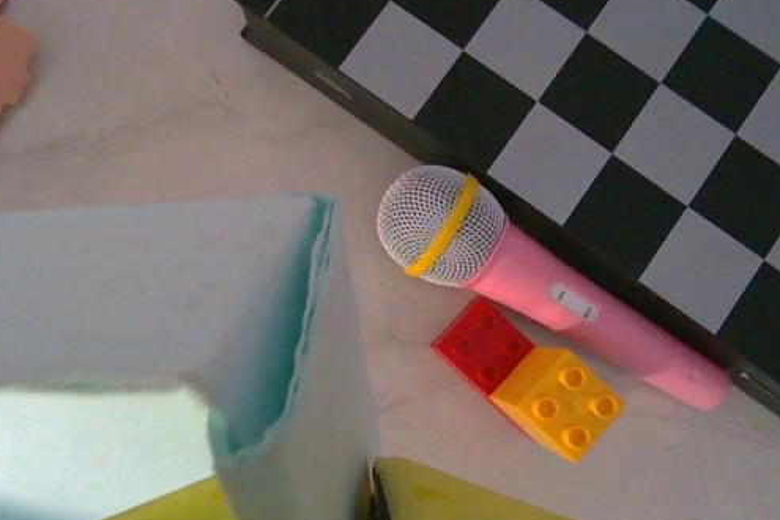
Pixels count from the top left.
If this photo were printed as a transparency, would the checkerboard at [582, 49] appear on the right or left when viewed face-down?
A) left B) right
Answer:
A)
To hold on to the checkerboard at [582, 49] for as long as possible while panning, which way should the camera go, left or right?
A) right B) left
Answer:
A)
